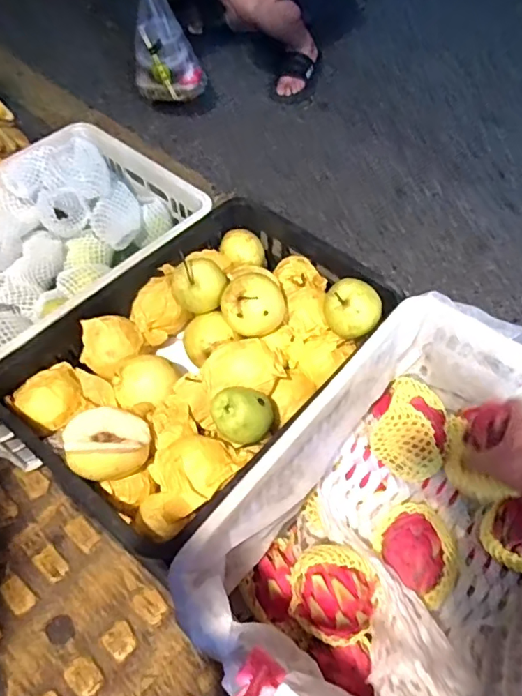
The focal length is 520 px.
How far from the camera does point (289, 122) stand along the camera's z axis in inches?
67.49

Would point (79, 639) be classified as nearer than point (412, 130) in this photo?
Yes

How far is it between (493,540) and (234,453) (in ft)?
1.05

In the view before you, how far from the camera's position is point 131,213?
90.5cm

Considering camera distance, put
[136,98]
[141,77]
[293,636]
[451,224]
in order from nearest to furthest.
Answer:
[293,636] → [451,224] → [141,77] → [136,98]

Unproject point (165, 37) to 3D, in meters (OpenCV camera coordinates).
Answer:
(-0.258, -0.847, 1.482)

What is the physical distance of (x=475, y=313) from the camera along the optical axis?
69.2 centimetres

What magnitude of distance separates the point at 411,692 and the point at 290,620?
6.58 inches

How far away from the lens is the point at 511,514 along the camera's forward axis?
594 mm

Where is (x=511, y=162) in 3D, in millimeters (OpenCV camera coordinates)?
(764, -566, 1585)

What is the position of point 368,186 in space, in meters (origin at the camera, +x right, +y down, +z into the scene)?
(0.312, -0.464, 1.512)

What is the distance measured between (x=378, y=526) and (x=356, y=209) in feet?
3.27

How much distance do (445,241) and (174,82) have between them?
0.90 meters

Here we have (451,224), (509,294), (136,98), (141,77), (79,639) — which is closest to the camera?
(79,639)

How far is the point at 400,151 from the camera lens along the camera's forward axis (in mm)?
1607

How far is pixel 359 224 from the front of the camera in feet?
4.65

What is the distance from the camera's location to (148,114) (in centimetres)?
178.9

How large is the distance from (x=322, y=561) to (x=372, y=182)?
3.926 feet

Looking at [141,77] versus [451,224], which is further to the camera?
[141,77]

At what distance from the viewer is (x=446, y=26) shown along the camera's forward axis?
2.09 metres

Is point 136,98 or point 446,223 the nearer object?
point 446,223

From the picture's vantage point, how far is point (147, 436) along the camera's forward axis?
2.045ft

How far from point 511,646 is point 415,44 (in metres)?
2.11
